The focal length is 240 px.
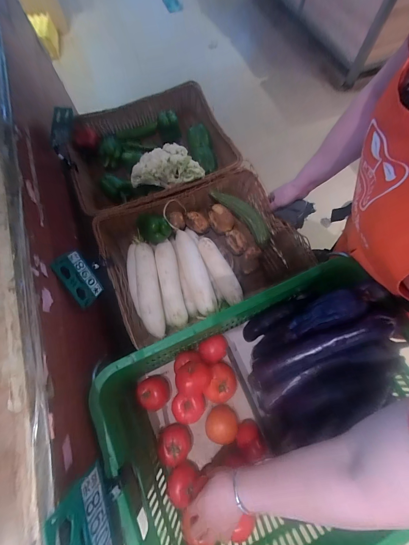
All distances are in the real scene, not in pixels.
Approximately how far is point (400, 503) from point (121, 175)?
0.91 m

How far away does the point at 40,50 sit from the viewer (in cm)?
104.3

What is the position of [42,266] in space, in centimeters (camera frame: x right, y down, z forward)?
(-28.7, -1.0, 43.1)

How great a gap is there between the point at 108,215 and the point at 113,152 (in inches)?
10.13

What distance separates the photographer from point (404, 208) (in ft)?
0.80

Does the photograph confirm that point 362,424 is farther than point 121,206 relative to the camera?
No

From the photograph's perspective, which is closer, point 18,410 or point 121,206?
point 18,410

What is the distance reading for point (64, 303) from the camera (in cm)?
47.4

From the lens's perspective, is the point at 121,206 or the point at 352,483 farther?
the point at 121,206

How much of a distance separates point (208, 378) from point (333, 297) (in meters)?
0.30

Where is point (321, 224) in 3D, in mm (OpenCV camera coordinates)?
(643, -265, 1327)

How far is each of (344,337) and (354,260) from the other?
0.497 feet

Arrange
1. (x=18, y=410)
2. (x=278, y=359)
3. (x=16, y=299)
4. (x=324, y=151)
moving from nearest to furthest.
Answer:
(x=18, y=410) < (x=16, y=299) < (x=324, y=151) < (x=278, y=359)

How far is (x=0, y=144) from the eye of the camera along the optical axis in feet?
1.60

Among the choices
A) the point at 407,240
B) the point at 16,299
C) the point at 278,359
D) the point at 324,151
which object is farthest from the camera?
the point at 278,359

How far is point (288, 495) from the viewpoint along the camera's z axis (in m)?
0.31

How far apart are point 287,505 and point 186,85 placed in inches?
40.27

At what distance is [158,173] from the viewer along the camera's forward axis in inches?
25.19

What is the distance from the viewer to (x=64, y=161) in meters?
0.69

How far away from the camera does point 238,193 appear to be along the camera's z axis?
2.492 ft

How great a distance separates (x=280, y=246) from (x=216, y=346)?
327mm

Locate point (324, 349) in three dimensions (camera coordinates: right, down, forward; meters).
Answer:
(0.237, 0.152, 0.476)

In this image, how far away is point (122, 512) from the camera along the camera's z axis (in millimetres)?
361
